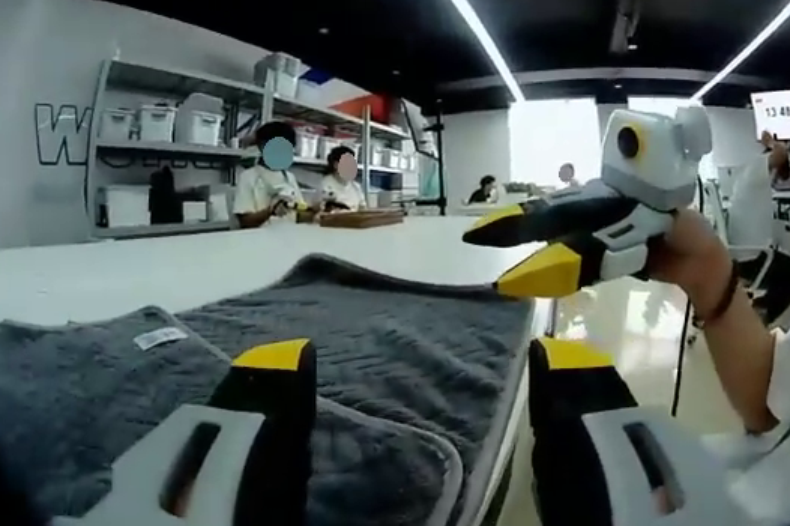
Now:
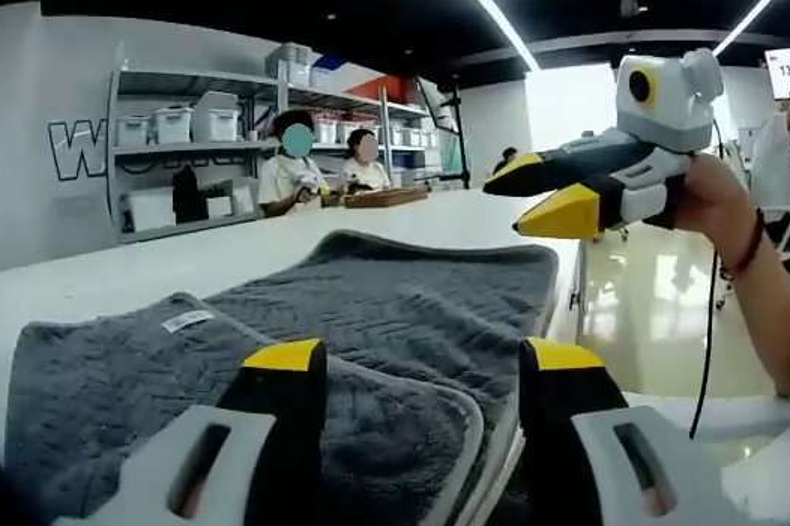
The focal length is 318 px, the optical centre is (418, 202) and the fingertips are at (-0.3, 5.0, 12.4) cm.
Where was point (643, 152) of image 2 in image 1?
[626, 209]
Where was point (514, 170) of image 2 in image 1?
[494, 221]
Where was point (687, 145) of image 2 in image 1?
[670, 203]
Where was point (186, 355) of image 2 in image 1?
[160, 376]
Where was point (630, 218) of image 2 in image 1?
[608, 277]
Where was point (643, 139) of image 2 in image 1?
[626, 194]
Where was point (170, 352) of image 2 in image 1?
[143, 371]
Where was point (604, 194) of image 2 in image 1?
[586, 255]
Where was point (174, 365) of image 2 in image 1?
[148, 387]
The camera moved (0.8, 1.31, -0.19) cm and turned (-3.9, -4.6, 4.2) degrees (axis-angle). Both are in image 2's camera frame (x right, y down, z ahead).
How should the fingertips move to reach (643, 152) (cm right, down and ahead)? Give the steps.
Match in image 1: (626, 209)
Lens distortion: too large to triangulate
Depth by eye: about 18.8 cm
Right of the camera: about 16.6 cm
Down from the camera: about -3.6 cm
Offset = (right, down, depth) - fingertips = (16.6, -3.6, 18.8) - (-0.3, 5.0, 12.4) = (16.9, -8.6, 6.4) cm
Is that point where the fingertips would close? no
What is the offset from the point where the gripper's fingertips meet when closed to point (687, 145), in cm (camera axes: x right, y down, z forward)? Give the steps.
Match in image 1: (670, 203)
Lens distortion: too large to triangulate
Depth by eye: about 15.2 cm
Right of the camera: about 17.9 cm
Down from the camera: about -3.8 cm
Offset = (right, down, depth) - fingertips = (17.9, -3.8, 15.2) - (-0.3, 5.0, 12.4) = (18.2, -8.8, 2.8) cm
Is that point where the fingertips would close? no
